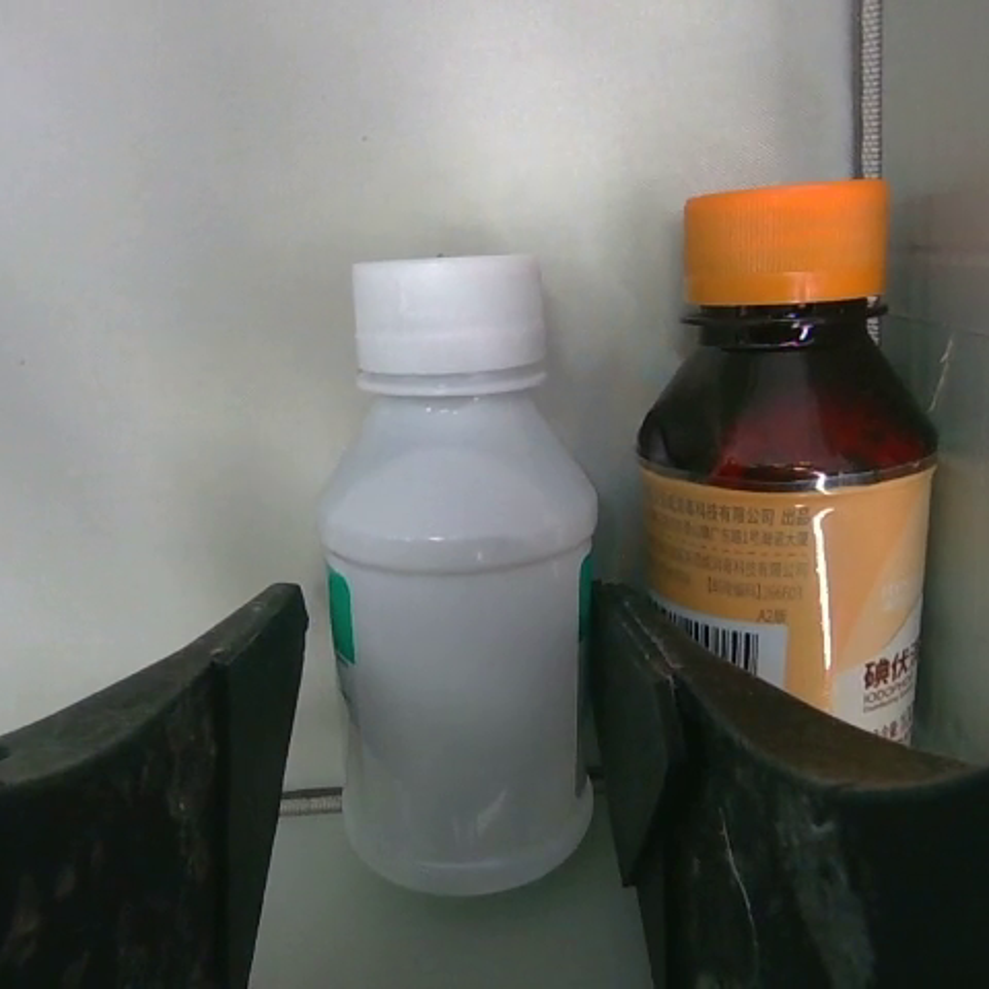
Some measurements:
The orange cap has a width of 0.016 m.
A grasp on the white bottle requires a jaw opening of about 0.040 m.
Comparing the white bottle and the orange cap, the one that measures more along its longest axis is the white bottle.
The photo places the orange cap at a depth of 0.111 m.
